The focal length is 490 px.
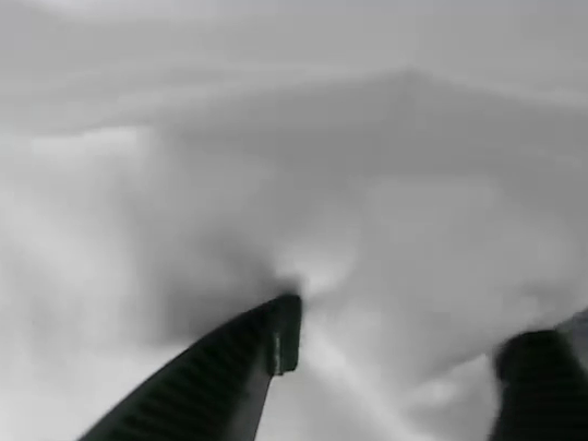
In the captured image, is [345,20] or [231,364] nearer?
[345,20]

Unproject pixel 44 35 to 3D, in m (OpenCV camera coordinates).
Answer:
(-0.051, -0.038, 0.105)

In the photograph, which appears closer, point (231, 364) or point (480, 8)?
point (480, 8)

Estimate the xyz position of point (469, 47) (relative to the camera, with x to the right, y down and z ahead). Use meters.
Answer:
(0.034, -0.033, 0.094)

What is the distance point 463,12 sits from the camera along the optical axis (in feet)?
0.30

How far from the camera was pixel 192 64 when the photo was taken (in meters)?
0.10

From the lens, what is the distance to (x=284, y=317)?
0.453 ft

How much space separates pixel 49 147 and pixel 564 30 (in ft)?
0.40

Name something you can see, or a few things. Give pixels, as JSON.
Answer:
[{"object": "white shirt", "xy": [322, 170]}]

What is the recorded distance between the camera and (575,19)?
0.290ft

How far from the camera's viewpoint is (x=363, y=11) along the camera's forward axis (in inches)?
3.68

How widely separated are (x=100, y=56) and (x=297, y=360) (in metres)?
0.09

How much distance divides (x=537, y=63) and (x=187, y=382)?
0.328ft

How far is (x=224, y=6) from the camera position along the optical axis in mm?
97

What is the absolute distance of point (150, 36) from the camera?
0.10 meters

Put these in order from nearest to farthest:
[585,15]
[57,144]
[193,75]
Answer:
[585,15] < [193,75] < [57,144]

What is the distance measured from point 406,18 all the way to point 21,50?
0.261ft

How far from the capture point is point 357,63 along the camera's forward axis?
0.333 feet
